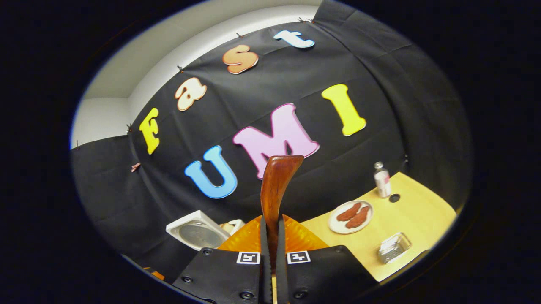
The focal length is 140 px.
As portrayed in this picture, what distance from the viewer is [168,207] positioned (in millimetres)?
754

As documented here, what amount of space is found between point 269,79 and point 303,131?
14.68 inches

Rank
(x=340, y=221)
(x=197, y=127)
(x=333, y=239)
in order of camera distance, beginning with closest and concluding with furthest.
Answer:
(x=333, y=239) < (x=340, y=221) < (x=197, y=127)

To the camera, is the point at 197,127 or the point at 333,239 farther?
the point at 197,127

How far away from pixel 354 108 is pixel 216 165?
859mm

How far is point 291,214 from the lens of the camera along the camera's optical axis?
27.99 inches

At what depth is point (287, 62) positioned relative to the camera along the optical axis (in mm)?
600

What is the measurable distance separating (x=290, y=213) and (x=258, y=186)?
0.866 ft

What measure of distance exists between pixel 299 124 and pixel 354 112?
1.047ft

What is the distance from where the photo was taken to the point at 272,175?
0.410 ft

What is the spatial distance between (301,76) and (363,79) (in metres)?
0.40

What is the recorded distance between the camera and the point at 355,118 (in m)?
0.59

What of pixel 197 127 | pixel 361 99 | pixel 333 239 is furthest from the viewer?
pixel 197 127

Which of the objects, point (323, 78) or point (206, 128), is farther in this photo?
point (206, 128)

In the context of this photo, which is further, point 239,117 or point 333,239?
point 239,117

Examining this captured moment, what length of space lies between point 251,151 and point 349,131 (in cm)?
52.7

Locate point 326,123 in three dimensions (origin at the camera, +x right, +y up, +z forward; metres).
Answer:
(0.278, 0.175, 0.619)

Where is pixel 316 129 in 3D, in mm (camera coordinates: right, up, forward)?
(225, 142, 630)

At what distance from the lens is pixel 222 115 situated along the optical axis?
696 millimetres

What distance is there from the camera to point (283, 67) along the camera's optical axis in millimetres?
607

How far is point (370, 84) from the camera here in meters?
0.54

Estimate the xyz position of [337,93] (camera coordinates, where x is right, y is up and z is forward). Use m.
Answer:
(0.356, 0.366, 0.584)

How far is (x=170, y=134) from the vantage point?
722 mm
